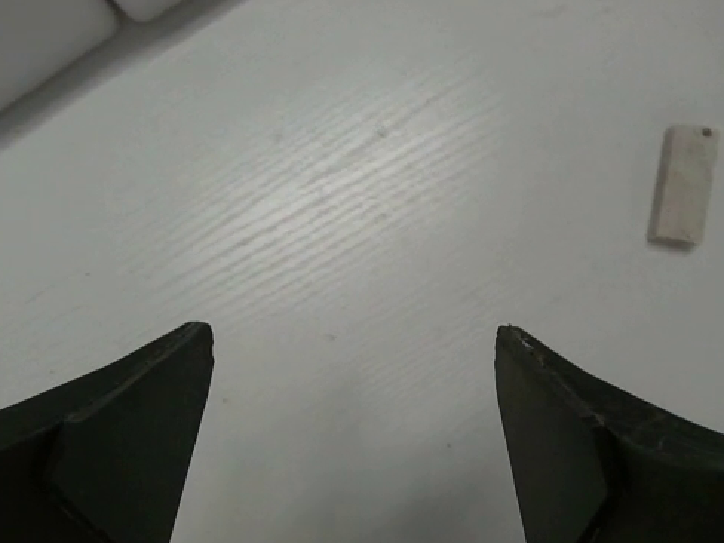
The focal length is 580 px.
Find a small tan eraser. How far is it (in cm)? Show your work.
Pixel: (690, 147)
Endpoints: (673, 245), (693, 127)
Size in the image = √((693 - 673)² + (245 - 127)²) = 120 px
True size ≈ 5.5 cm
Distance from the camera = focal length · true size / size in the image = 580 · 5.5 / 120 = 26.6 cm
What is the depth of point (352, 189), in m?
0.271
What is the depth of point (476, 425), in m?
0.261
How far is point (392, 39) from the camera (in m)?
0.278
